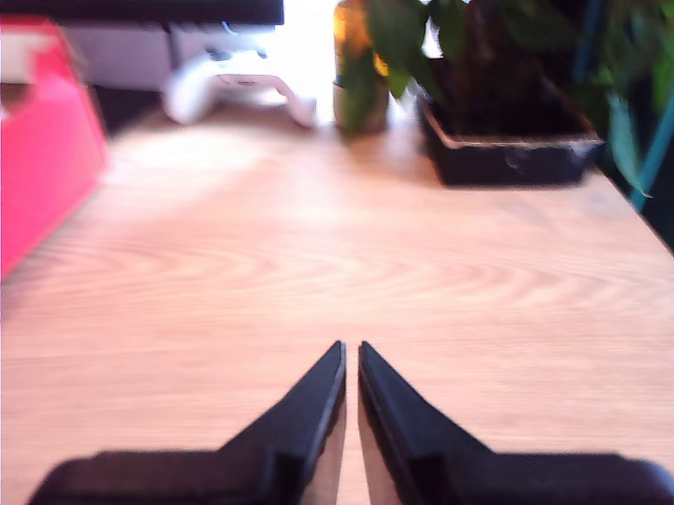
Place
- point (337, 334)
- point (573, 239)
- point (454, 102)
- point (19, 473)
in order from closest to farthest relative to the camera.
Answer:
point (19, 473), point (337, 334), point (573, 239), point (454, 102)

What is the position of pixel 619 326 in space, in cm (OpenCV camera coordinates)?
(15.2, 4.1, 26.6)

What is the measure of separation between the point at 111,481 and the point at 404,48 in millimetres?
342

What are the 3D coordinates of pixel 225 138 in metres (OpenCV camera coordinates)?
(-0.113, -0.111, 0.463)

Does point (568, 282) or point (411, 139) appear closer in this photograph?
point (568, 282)

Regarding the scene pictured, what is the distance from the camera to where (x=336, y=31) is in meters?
0.426

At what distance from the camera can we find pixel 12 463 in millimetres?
205

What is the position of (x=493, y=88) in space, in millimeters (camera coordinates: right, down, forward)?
(128, -140, 410)

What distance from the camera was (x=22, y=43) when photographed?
0.333 metres

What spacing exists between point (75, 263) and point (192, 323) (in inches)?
4.07

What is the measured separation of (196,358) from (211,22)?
24.8 centimetres

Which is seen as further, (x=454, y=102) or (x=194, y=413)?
(x=454, y=102)

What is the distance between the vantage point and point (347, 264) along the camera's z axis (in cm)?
31.0

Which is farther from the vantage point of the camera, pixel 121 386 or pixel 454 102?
pixel 454 102

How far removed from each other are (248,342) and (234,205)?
14.2 cm

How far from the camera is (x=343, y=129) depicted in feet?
1.557

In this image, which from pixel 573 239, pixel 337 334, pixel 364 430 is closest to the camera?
pixel 364 430

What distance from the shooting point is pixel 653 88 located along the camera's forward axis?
0.404 m

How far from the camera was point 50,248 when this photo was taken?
325 millimetres

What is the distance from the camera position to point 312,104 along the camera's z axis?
0.469 m

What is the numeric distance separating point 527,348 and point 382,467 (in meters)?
0.187

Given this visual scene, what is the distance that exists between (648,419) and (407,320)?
121mm

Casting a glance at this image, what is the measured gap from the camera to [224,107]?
0.525 metres
